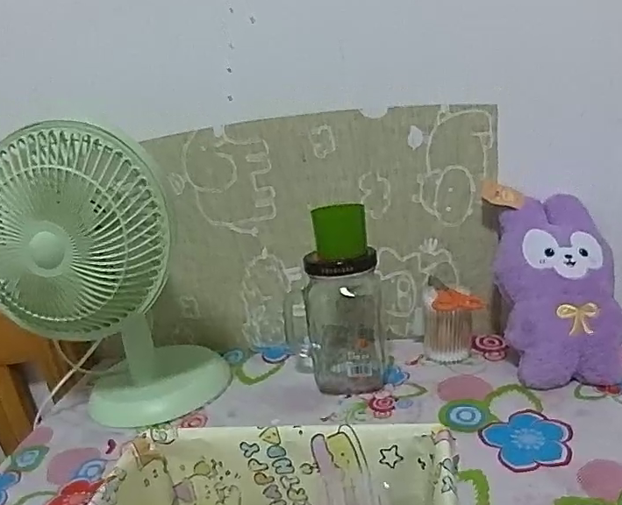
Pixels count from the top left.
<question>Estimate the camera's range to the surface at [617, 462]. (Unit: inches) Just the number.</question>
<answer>14.3</answer>
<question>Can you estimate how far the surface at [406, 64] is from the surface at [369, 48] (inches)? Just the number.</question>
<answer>1.8</answer>
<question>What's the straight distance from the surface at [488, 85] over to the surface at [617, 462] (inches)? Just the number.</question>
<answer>16.6</answer>
